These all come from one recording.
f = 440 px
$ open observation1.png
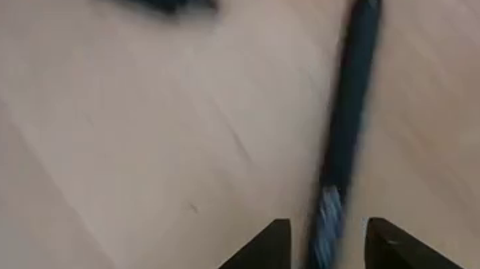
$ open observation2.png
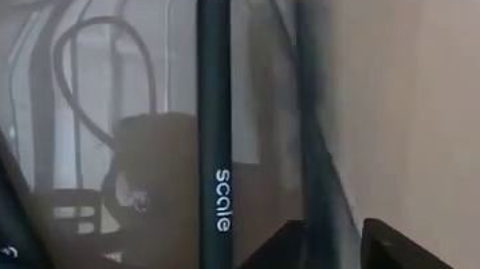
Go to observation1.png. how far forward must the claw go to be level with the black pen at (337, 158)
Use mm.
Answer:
13 mm in the pointing direction.
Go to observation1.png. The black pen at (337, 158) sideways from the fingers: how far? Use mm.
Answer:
2 mm to the right, more or less.
